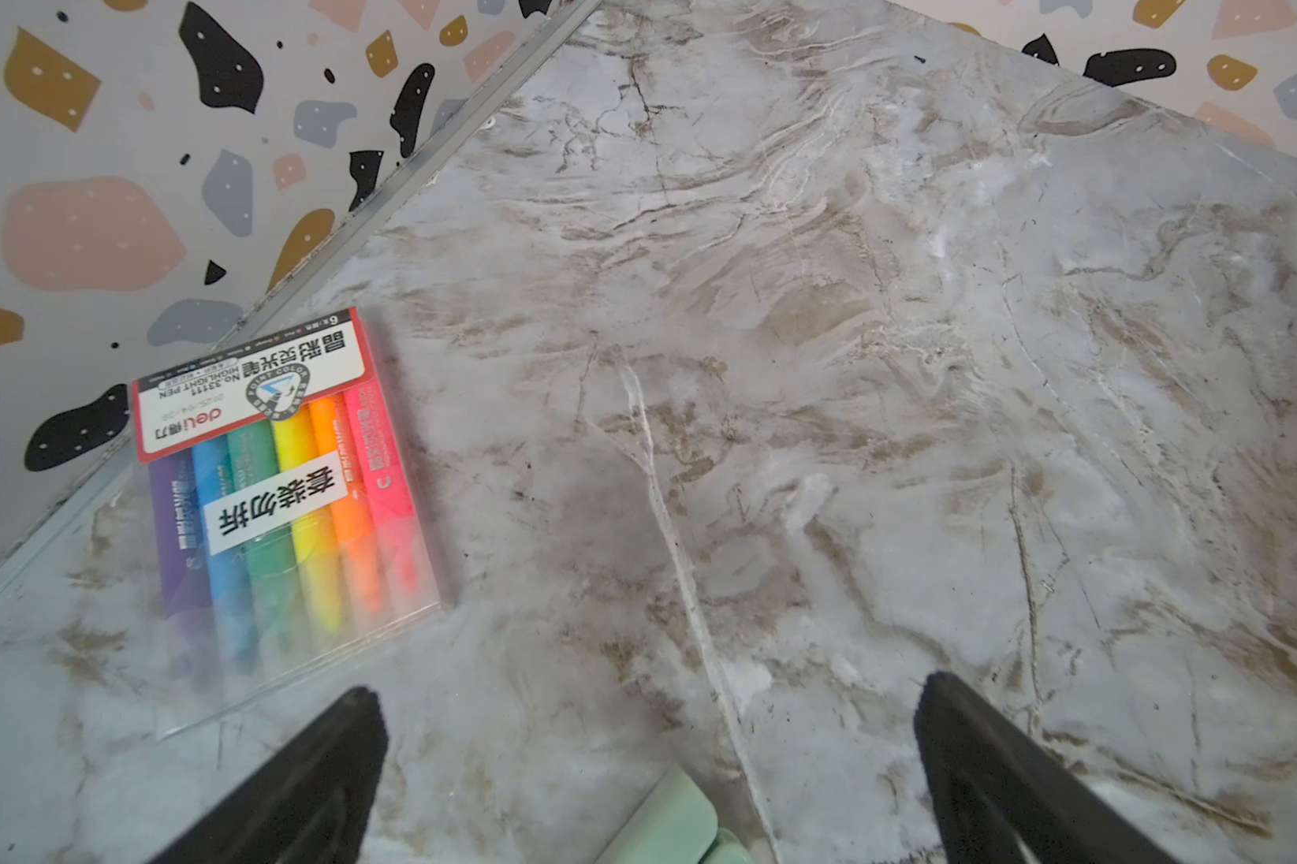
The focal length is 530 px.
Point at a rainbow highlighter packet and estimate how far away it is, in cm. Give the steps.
Location: (293, 566)
Edge pixels: (215, 352), (303, 674)
Span in pixels = √((303 - 215)² + (674 - 352)²) = 334 px
Actual span ≈ 13.3 cm
Distance = focal length × actual span / span in pixels = 530 × 13.3 / 334 = 21.1 cm
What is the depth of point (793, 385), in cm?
25.0
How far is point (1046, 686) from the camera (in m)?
0.201
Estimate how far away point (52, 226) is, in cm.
22.2
